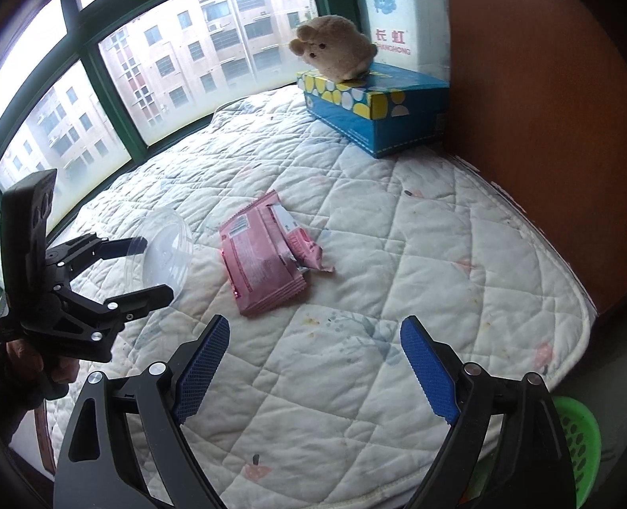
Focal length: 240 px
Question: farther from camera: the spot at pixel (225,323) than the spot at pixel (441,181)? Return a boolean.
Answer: false

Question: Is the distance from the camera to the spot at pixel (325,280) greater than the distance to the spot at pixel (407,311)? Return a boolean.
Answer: true

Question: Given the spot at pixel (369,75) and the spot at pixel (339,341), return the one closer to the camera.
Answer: the spot at pixel (339,341)

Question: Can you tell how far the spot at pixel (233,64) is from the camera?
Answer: 18.5 in

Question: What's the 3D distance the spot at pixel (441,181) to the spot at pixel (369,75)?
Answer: 7.1 in

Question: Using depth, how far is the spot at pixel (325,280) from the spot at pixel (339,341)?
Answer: 2.1 in

